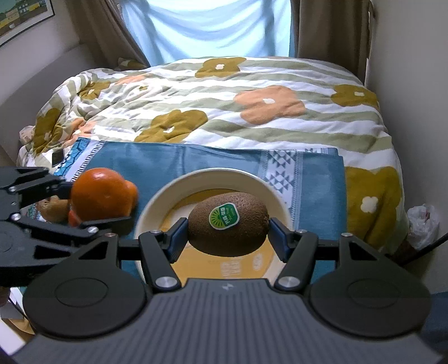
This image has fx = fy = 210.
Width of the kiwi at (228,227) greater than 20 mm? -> yep
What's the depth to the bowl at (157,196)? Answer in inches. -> 11.3 in
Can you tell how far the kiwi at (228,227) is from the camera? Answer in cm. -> 12.2 cm
